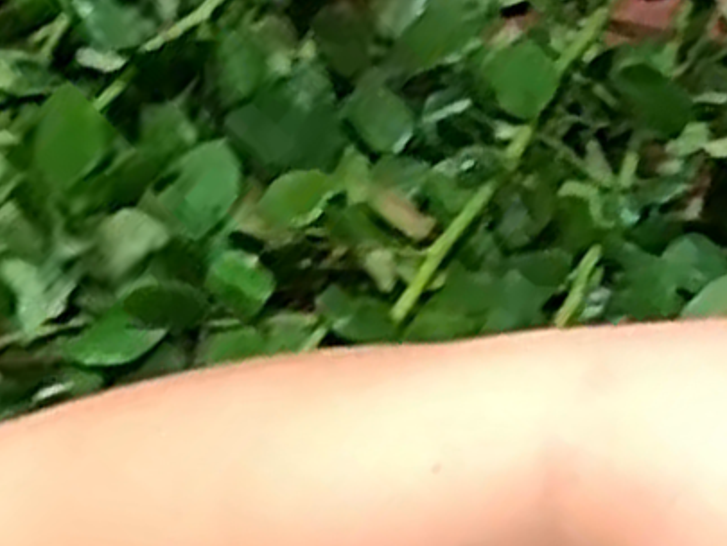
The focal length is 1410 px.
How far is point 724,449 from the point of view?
0.267 metres

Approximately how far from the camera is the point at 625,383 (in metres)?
0.285

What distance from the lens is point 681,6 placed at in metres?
0.748

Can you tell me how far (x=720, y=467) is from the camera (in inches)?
10.45

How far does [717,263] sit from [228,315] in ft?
0.863

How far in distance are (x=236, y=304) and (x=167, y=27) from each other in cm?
18.8

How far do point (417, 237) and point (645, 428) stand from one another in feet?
1.053

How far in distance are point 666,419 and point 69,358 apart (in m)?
0.343

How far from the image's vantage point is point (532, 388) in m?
0.293

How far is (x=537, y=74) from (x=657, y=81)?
0.223 ft

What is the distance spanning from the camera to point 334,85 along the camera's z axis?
0.766m

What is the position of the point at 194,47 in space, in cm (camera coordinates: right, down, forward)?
(-7.7, -10.5, 67.7)

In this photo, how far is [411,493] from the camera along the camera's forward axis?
29.9cm

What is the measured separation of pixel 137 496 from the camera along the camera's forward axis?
33.4 centimetres

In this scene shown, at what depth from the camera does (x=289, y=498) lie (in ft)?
1.024

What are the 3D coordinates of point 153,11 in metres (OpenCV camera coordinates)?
(-0.101, -0.128, 0.712)

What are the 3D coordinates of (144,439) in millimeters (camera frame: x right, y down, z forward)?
(-48, 37, 336)

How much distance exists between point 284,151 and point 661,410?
40.9cm
